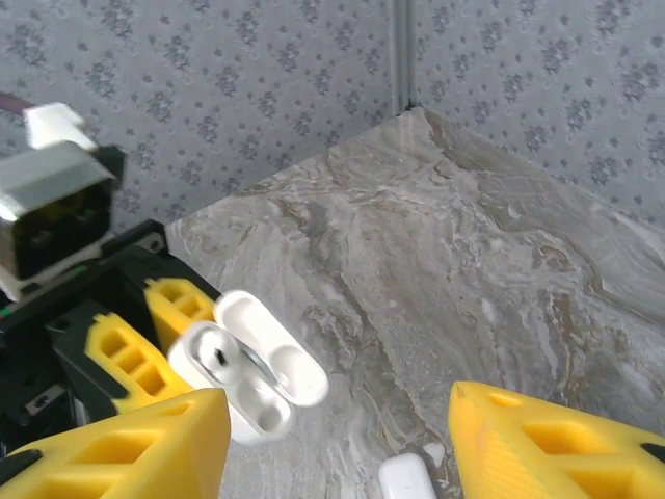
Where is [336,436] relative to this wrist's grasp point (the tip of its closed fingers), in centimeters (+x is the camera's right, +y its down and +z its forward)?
(0.1, 15.5, 31.9)

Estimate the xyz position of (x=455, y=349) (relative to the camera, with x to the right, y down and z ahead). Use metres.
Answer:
(0.137, 0.114, 0.457)

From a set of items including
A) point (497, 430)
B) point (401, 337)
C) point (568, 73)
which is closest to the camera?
point (497, 430)

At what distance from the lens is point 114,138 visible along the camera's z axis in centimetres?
62.5

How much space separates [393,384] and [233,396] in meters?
0.32

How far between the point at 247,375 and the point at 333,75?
0.71 metres

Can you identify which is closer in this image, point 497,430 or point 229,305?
point 497,430

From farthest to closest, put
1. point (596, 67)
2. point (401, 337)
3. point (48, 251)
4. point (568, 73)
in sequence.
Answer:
point (568, 73) > point (596, 67) > point (401, 337) > point (48, 251)

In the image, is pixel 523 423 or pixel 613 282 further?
pixel 613 282

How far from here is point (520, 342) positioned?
1.481ft

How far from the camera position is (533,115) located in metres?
0.63

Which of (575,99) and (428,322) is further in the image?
(575,99)

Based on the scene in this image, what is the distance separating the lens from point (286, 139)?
78.9 cm

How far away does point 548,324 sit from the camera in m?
0.46

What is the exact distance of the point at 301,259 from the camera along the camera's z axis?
586 millimetres

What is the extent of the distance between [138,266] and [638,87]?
1.904 ft

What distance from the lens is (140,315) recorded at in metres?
0.20

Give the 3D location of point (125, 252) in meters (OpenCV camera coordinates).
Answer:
(-0.106, 0.002, 0.205)

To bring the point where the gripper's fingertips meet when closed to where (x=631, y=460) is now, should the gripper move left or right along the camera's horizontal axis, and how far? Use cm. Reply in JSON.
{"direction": "right", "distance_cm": 4.2}

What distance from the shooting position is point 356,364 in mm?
463

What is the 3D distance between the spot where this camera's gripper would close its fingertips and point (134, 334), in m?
0.12

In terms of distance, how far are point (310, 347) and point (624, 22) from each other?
527 millimetres

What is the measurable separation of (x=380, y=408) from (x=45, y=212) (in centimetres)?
36.6

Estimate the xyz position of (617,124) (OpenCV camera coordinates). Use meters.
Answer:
(0.370, -0.163, 0.524)

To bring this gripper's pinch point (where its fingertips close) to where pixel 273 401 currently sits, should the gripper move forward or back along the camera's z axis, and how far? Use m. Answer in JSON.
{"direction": "forward", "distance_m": 0.071}

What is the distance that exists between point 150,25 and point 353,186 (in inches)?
14.87

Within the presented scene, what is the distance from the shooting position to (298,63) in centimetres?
71.5
